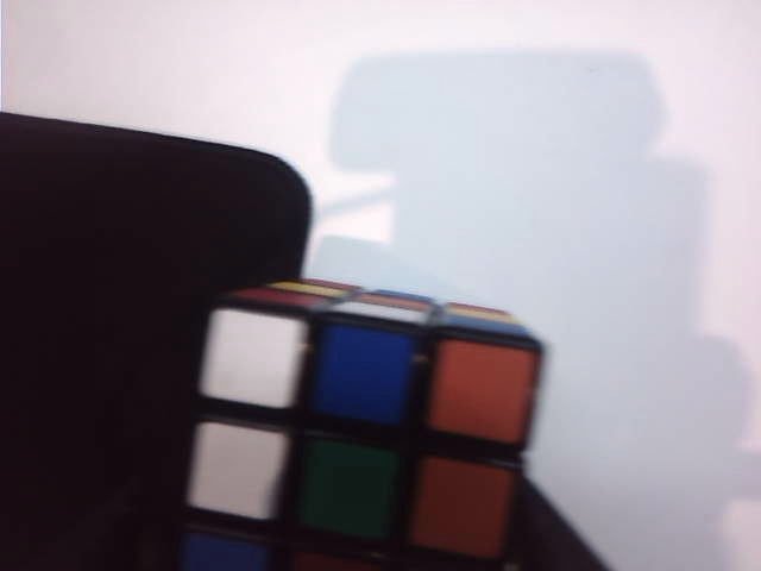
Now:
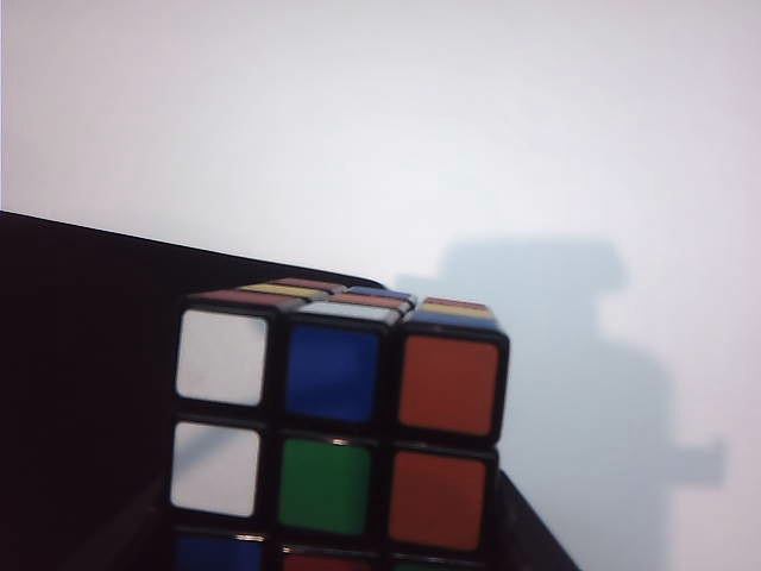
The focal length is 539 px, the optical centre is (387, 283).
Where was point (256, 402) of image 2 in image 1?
moved
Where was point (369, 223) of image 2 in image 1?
[256, 46]
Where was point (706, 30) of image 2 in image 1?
out of view
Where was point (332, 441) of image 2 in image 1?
moved
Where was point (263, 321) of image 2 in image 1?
moved
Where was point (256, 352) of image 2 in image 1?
moved
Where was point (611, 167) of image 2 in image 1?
out of view
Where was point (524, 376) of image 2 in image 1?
[553, 332]
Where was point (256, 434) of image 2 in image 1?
moved
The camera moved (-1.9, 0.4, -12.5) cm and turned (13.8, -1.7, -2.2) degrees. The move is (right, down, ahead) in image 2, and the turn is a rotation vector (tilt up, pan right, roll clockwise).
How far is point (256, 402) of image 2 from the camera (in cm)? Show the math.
Match in image 1: it moved, so can't triangulate
Depth ≈ 9.0 cm
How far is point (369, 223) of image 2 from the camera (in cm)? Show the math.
Match in image 1: (256, 46)
Lens distortion: small
Without the rotation = (256, 46) rotated by (-13.8, 1.7, 2.2) degrees = (288, 185)
Disparity in x = 288 − 369 = -81 px
Pixels from centre = 288 − 387 = -99 px
Depth = (focal length × move right − pixels from centre × move ahead) / disparity = (539 × (-1.9) − (-99) × (-12.5)) / (-81) = (-1024.1 − 1237.5) / (-81) = -2261.6 / (-81) = 27.9 cm
